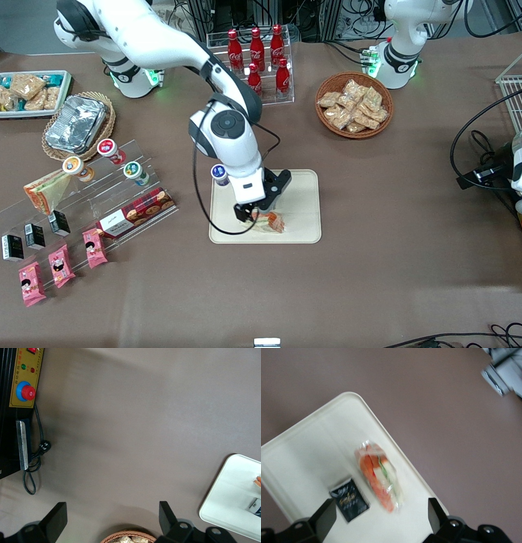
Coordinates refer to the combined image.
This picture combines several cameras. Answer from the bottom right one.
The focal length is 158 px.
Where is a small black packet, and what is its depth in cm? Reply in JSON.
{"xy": [350, 499], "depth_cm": 31.0}
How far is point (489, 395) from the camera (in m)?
0.393
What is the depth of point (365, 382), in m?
0.367
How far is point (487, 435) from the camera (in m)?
0.383
